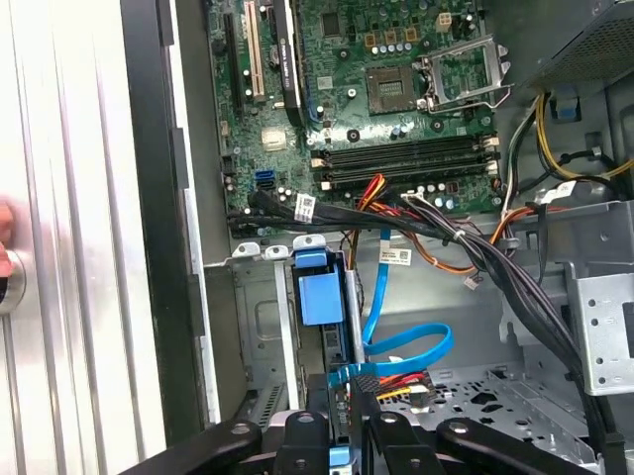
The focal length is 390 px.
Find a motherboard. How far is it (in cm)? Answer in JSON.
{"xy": [340, 93], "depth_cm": 35.3}
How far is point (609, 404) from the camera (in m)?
0.21
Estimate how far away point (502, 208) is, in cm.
33.4
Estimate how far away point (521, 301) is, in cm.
24.0
